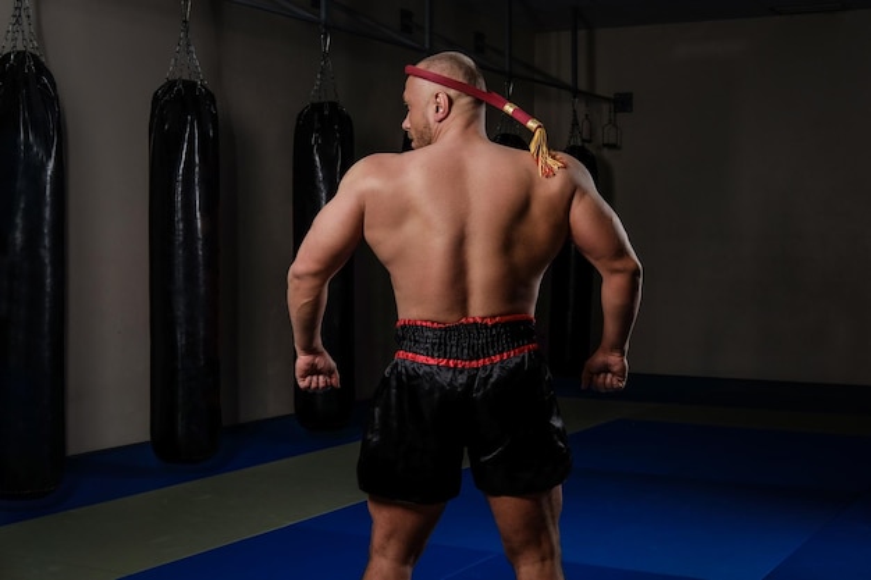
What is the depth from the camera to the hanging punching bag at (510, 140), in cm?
825.0
